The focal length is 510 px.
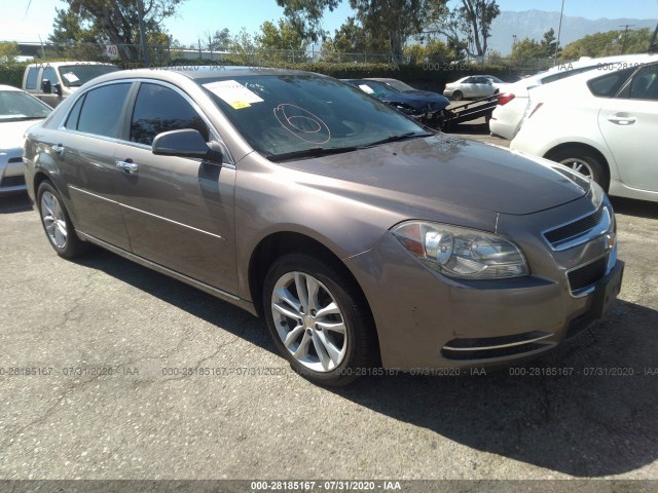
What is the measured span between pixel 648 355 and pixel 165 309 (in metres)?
3.12

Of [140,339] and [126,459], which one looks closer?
[126,459]

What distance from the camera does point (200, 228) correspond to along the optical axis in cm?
306

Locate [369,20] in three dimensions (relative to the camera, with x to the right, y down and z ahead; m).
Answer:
(3.08, -17.18, 38.69)

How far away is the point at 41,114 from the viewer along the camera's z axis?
27.4ft

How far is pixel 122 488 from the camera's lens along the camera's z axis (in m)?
2.15

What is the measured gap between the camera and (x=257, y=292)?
117 inches

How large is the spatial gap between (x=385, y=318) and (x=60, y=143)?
341 cm

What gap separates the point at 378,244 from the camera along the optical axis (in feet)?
7.38

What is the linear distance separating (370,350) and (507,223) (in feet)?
2.85

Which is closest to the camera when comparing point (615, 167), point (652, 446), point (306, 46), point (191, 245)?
point (652, 446)

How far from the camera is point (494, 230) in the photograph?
216cm

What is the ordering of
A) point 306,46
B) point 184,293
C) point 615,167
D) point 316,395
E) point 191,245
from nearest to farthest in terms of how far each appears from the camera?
point 316,395 → point 191,245 → point 184,293 → point 615,167 → point 306,46

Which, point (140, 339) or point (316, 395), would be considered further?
point (140, 339)

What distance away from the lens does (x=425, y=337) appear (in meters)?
2.24

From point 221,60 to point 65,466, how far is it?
26.3 metres

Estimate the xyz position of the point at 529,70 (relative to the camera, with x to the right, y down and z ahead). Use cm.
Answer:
(1763, -1546, 4478)

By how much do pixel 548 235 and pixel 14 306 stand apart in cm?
380

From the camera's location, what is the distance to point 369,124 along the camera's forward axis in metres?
3.48

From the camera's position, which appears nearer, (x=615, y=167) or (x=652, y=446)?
(x=652, y=446)

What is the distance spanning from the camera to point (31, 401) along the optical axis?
2.76 m

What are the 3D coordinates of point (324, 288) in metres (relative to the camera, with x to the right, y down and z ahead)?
(-0.02, 0.21, 2.52)

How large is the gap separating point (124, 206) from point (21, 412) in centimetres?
150
